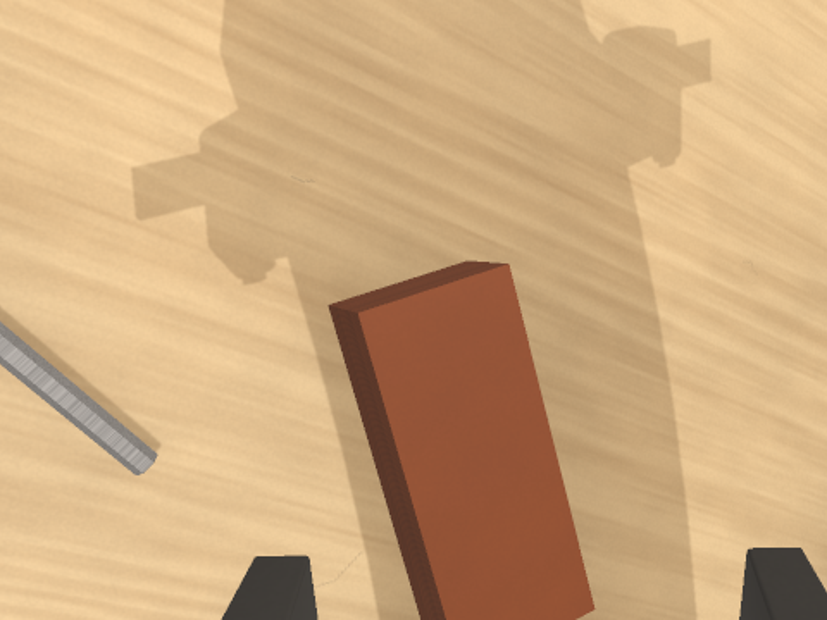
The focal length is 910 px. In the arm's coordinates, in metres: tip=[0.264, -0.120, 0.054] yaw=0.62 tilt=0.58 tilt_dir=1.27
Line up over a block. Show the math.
Block: pixel (464, 446)
Going straight down, the gripper lands at: (317, 440)
Gap right in the picture ≈ 0.027 m
Gap up in the picture ≈ -0.001 m
Picture right, in the arm's axes = (cos(yaw), sin(yaw)) = (cos(0.62), sin(0.62)) = (0.814, 0.581)
Picture up, in the arm's axes = (-sin(yaw), cos(yaw)) = (-0.581, 0.814)
Move = gap right × picture right + gap up × picture up = 0.027 × (0.814, 0.581) + (-0.001) × (-0.581, 0.814) = (0.023, 0.015) m
Target = tip + move = (0.264, -0.120) + (0.023, 0.015) = (0.287, -0.105) m
Distance to move = √(0.023² + 0.015²) = 0.027 m
Lined up to begin with (within 0.02 m)? 0.027 ≥ 0.02, so no
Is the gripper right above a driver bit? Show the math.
Driver bit: pixel (61, 391)
Going straight down, the gripper lands at: (317, 440)
Gap right in the picture ≈ -0.052 m
Gap up in the picture ≈ 0.017 m
Picture right, in the arm's axes = (cos(yaw), sin(yaw)) = (cos(0.62), sin(0.62)) = (0.814, 0.581)
Picture up, in the arm's axes = (-sin(yaw), cos(yaw)) = (-0.581, 0.814)
Move = gap right × picture right + gap up × picture up = -0.052 × (0.814, 0.581) + 0.017 × (-0.581, 0.814) = (-0.052, -0.016) m
Target = tip + move = (0.264, -0.120) + (-0.052, -0.016) = (0.212, -0.136) m
Distance to move = √((-0.052)² + (-0.016)²) = 0.054 m
Lined up (within 0.02 m)? 0.054 ≥ 0.02, so no
